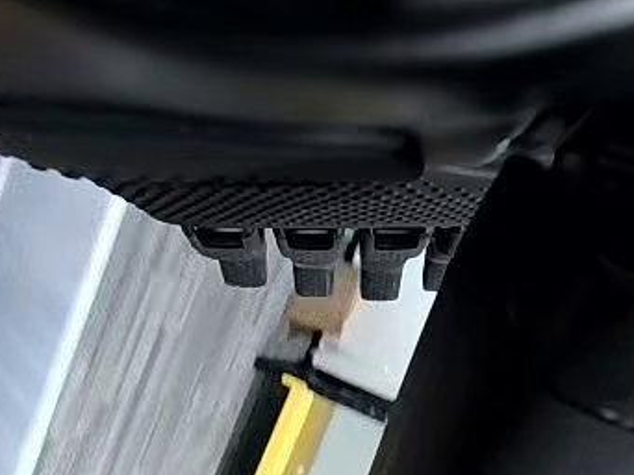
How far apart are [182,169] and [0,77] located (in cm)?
1.7

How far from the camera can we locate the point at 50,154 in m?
0.065

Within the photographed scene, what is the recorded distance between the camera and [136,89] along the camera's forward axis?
0.176 ft

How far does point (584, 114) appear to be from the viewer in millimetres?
54

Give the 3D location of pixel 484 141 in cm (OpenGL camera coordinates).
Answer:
(1.6, 0.9, -5.6)

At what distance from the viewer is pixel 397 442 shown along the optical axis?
0.063 metres

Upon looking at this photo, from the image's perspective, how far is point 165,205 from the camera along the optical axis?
98 millimetres

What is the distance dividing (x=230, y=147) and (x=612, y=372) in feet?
0.136

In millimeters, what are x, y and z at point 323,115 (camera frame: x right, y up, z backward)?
(1, 11, -54)

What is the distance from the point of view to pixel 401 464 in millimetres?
61

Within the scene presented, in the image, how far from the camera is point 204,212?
0.098m

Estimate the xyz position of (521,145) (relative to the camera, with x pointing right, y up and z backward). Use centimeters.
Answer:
(2.1, 0.9, -5.8)

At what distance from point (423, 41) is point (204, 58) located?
1.8cm

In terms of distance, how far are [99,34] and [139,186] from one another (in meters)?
0.037

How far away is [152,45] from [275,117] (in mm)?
11

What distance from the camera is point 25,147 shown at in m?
0.065

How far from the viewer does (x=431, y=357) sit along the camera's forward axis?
0.199 feet
